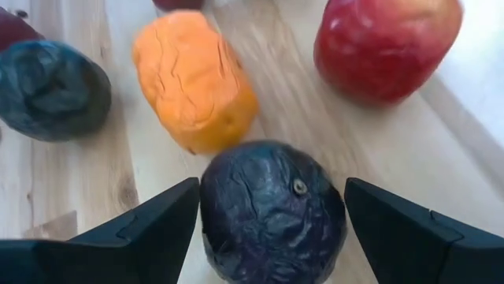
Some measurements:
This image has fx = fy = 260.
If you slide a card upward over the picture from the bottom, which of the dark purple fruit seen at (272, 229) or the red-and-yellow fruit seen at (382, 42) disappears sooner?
The dark purple fruit.
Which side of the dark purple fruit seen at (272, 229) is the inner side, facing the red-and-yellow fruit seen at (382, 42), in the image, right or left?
Right.
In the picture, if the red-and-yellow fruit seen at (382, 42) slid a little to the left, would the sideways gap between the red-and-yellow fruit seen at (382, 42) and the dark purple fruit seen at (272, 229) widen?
No.
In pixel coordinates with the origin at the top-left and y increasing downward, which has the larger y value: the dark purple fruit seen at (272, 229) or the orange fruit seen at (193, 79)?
The dark purple fruit.
